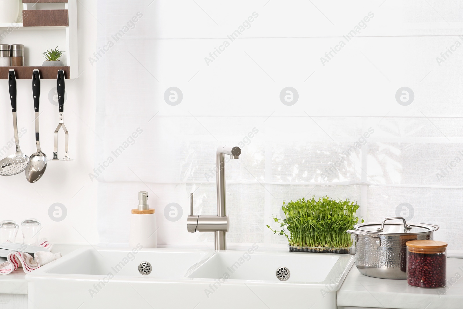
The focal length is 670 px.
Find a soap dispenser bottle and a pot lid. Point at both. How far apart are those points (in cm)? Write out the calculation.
Soap dispenser bottle: pixel (143, 224), depth ≈ 211.3 cm
Pot lid: pixel (396, 227), depth ≈ 191.9 cm
Difference in the image plane ≈ 74.8 cm
Depth difference = 211.3 - 191.9 = 19.4 cm
Distance = √(difference in the image plane² + depth difference²) = √(74.8² + 19.4²) = 77.3 cm
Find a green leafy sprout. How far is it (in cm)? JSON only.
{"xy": [318, 222], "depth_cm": 199.5}
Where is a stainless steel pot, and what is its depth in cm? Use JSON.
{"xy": [386, 246], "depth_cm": 179.4}
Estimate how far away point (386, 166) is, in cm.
208.2
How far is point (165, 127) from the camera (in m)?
2.177
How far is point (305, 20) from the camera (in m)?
2.108
